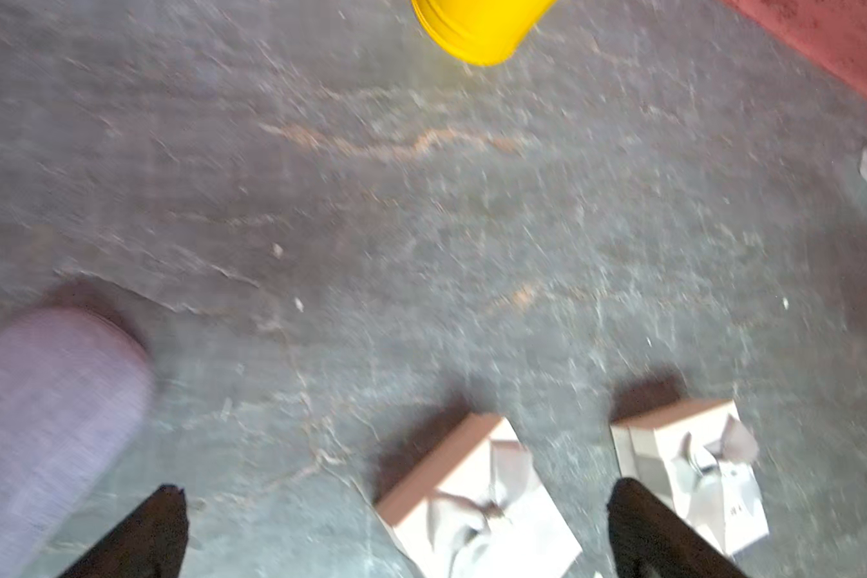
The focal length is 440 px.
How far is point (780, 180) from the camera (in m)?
0.41
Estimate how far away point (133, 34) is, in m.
0.23
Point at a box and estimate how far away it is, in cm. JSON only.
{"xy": [473, 522], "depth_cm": 19.5}
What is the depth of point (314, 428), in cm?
22.0
